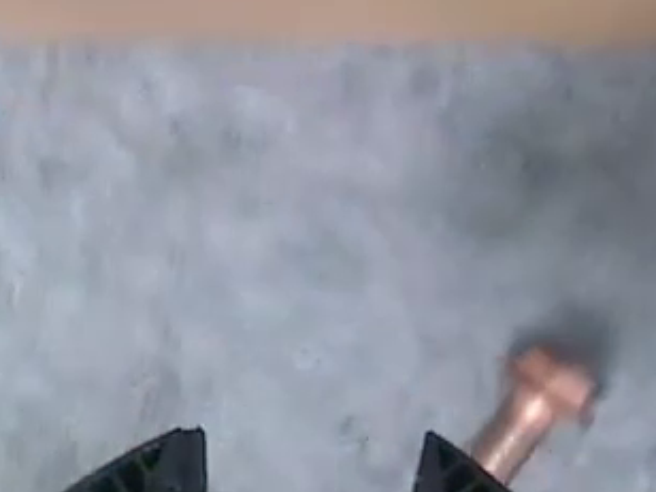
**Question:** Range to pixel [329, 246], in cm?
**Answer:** 19.7 centimetres

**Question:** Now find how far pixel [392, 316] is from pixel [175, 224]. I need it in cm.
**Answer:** 4.9 centimetres

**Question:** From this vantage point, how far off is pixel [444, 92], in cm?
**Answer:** 19.4 centimetres

